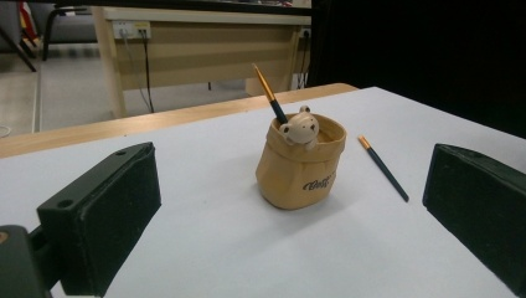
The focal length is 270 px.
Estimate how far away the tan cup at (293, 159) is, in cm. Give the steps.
Real size ≈ 7.6 cm
Endpoints: (263, 150), (336, 172)
Size in pixels = √((336 - 263)² + (172 - 150)²) = 76 px
Distance = focal length · real size / size in pixels = 270 · 7.6 / 76 = 27.0 cm
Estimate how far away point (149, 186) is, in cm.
8.6
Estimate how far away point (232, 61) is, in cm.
172.2
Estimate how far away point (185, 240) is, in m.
0.233
